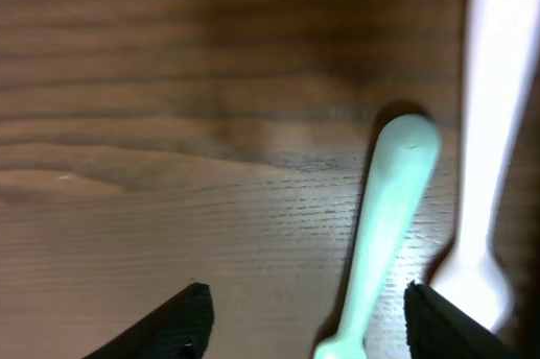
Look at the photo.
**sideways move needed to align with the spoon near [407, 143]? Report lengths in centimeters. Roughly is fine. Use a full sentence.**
For the fingers to line up with the spoon near [407, 143], the hand should shift 4 cm to the right.

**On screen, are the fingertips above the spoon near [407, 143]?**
No.

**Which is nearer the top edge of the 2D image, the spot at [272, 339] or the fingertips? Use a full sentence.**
The fingertips are closer to the top edge than the spot at [272, 339].

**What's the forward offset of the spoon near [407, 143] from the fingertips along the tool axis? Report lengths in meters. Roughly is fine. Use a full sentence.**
The along-axis distance from the fingertips to the spoon near [407, 143] works out to 0.04 m.

